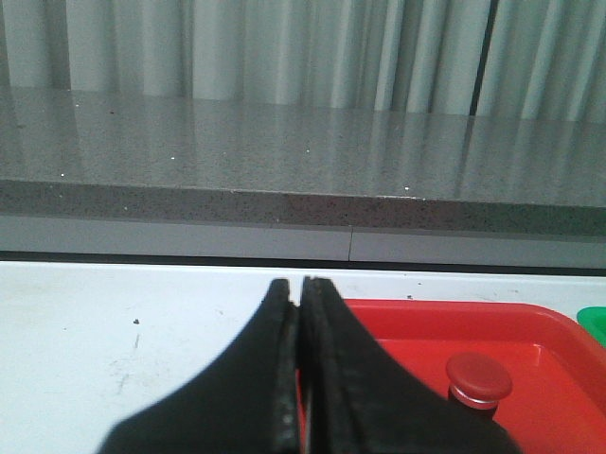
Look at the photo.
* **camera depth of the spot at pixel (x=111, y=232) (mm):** 532
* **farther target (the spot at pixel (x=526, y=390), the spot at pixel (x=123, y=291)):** spot at pixel (x=123, y=291)
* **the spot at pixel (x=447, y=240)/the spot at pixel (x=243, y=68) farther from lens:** spot at pixel (x=243, y=68)
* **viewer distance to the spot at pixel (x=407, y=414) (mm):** 63
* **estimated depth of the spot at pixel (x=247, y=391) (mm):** 68
